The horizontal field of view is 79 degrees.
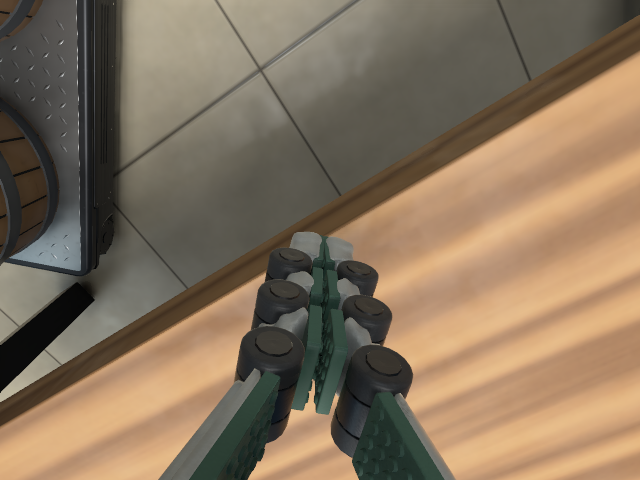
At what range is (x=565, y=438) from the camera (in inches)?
9.33

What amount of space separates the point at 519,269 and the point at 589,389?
0.307 feet

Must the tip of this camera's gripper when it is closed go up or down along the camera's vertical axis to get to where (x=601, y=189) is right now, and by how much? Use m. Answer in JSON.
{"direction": "up", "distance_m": 0.037}

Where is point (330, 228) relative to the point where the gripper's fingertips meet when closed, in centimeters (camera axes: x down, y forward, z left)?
(-2.0, 4.3, -0.6)

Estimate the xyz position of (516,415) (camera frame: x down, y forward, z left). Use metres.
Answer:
(0.103, 0.230, -0.116)

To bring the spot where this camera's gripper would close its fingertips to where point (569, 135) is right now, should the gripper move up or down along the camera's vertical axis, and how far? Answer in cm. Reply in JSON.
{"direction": "up", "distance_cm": 6.0}

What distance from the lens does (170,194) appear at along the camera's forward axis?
0.987 m

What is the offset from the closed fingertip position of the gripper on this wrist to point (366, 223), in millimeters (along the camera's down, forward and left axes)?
(-22, 36, -23)

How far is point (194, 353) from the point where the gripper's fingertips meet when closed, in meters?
0.106

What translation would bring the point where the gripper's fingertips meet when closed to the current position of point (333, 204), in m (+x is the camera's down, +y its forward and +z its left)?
(-0.035, 0.074, -0.008)

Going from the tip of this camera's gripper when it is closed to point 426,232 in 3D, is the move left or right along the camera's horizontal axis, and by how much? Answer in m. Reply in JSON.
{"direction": "right", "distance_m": 0.052}

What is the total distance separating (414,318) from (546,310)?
6.8 cm

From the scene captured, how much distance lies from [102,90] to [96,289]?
1.856ft

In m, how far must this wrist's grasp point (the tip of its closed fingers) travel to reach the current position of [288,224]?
0.873

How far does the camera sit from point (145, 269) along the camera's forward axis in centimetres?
106.9

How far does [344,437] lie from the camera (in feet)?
0.305

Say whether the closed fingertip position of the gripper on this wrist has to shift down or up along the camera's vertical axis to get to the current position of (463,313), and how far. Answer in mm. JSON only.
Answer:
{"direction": "down", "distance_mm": 24}

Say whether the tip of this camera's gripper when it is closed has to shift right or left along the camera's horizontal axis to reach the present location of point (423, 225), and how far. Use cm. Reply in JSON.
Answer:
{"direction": "right", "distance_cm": 5.0}

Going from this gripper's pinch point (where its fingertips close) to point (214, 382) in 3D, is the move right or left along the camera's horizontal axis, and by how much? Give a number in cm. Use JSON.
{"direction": "left", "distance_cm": 5.9}

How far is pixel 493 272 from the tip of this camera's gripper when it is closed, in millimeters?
98
